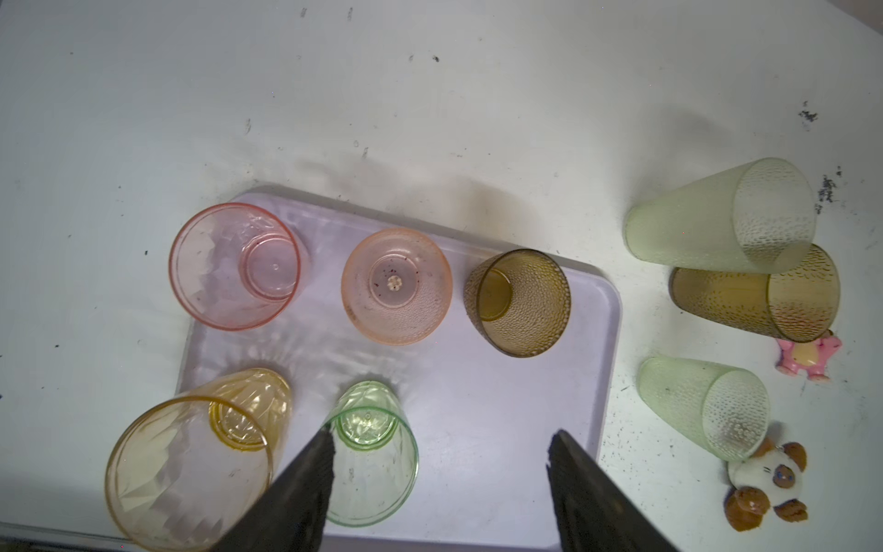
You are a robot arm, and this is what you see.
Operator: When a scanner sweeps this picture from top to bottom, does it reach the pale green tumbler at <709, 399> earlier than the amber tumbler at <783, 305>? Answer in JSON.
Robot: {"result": "no"}
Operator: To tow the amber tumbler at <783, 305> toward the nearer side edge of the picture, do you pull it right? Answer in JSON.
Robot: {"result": "yes"}
